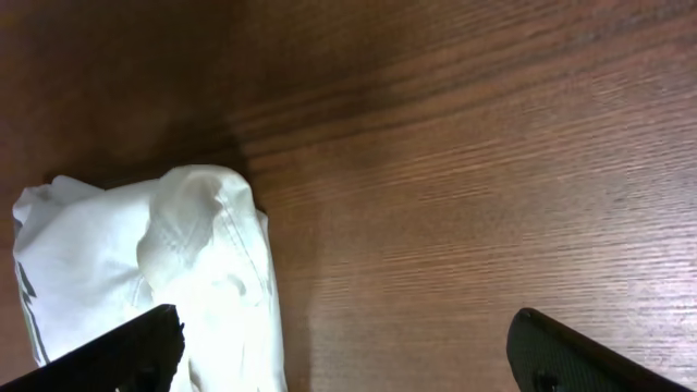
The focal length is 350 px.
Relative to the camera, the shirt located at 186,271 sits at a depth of 18.8 centimeters.
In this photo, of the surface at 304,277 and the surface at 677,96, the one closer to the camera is the surface at 677,96.
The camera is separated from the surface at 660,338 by 15.4 centimeters.
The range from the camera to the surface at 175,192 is 18.5 centimeters.
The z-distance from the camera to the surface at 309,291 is 21.1 centimeters.
